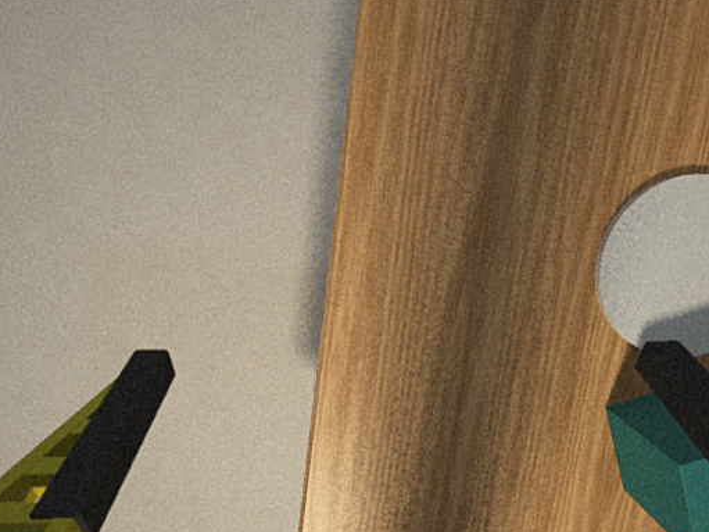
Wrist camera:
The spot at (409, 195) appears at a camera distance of 7.9 inches.
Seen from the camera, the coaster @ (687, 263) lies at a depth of 8.2 inches.
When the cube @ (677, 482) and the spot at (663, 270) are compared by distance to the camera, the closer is the cube @ (677, 482).
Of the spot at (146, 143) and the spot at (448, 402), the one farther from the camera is the spot at (146, 143).
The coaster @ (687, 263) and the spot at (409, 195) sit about 5.5 inches from each other.
